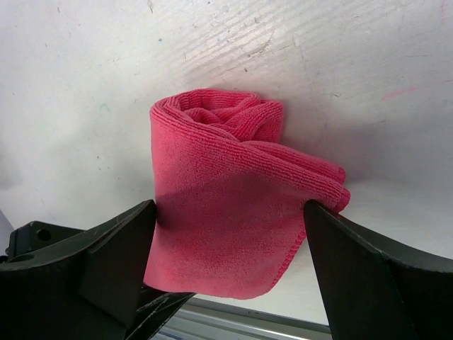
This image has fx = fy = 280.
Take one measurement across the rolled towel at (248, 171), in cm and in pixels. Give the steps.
True span ≈ 12.9 cm
Edges: (244, 299), (252, 93)
Span in the image = √((252 - 244)² + (299 - 93)²) = 206 px
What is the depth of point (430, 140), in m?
0.131
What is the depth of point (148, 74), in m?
0.203
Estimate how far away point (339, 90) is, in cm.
14.1
